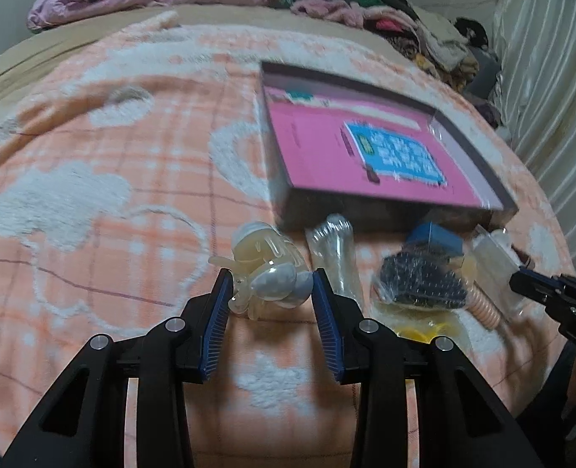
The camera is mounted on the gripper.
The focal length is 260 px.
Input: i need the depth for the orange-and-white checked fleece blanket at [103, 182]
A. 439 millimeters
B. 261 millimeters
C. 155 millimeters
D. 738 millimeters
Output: C
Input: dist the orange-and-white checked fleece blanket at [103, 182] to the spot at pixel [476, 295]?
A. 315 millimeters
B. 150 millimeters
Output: A
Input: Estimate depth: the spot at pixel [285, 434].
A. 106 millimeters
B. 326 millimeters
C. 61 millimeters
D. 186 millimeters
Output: A
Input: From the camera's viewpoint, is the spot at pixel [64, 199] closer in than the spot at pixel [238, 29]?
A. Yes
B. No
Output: A
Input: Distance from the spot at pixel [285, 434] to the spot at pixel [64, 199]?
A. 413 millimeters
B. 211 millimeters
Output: B
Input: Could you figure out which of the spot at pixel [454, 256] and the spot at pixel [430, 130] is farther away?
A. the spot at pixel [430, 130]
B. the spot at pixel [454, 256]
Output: A
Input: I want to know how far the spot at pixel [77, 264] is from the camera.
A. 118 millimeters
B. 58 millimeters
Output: A
